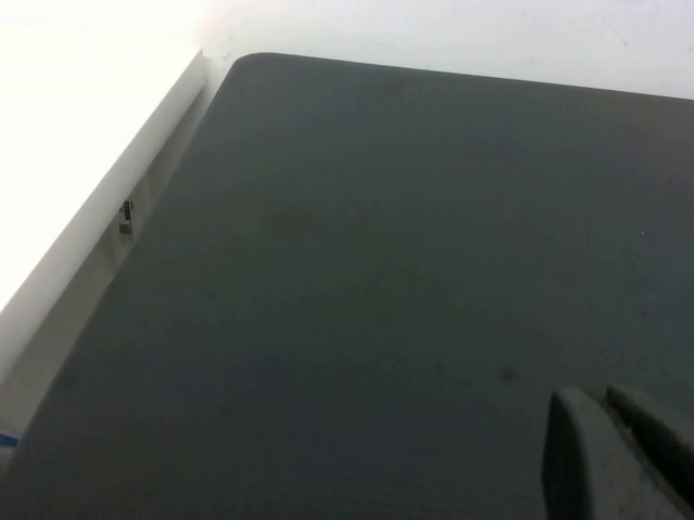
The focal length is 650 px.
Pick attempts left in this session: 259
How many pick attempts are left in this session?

259 pick attempts

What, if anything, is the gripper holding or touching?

The gripper doesn't appear to be holding or touching anything.

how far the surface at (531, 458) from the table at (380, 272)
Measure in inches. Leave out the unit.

5.2

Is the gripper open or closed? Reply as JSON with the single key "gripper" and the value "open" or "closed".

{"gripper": "closed"}

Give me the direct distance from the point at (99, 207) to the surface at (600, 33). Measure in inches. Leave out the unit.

16.4

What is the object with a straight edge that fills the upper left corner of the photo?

A white tabletop or similar flat white surface

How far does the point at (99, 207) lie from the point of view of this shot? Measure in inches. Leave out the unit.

16.5

